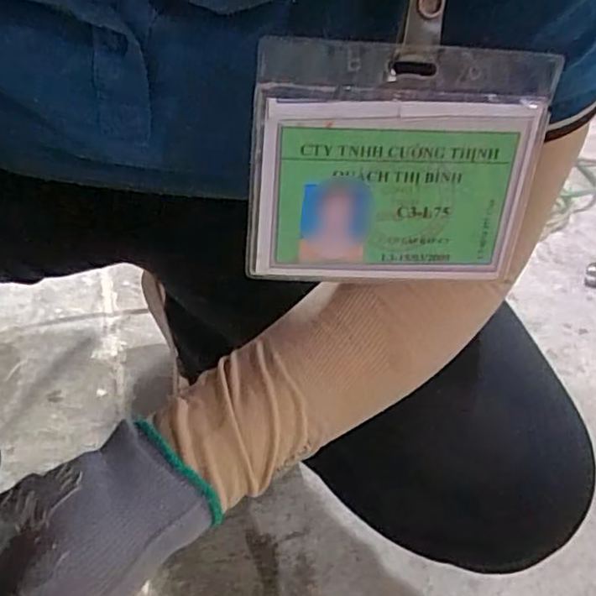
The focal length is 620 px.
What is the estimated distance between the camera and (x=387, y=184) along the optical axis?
0.716 feet

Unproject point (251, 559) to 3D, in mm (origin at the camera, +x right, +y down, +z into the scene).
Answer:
(-37, 210, 498)

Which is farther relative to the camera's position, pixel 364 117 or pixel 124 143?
pixel 124 143

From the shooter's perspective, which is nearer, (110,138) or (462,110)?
(462,110)

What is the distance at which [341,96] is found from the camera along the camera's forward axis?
7.99 inches

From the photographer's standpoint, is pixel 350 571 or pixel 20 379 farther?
pixel 20 379

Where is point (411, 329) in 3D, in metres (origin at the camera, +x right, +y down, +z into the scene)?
(0.056, 0.015, 0.304)

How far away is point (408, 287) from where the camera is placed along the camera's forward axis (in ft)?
0.988

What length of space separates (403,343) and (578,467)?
0.144 m

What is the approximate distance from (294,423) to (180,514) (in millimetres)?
63

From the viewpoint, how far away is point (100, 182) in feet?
0.921

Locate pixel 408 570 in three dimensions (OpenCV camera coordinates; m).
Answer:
(0.091, 0.224, 0.509)

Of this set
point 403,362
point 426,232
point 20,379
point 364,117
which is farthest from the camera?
point 20,379

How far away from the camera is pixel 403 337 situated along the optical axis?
303 mm

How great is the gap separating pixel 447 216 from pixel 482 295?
99 mm

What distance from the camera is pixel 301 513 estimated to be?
0.541 meters

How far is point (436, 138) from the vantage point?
21.3 cm

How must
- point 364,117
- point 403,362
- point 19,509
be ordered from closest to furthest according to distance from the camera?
point 364,117, point 19,509, point 403,362

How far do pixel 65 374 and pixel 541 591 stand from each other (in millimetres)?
500

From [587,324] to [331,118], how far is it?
822 mm

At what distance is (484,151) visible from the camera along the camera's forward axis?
0.713ft

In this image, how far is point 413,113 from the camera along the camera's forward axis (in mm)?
208
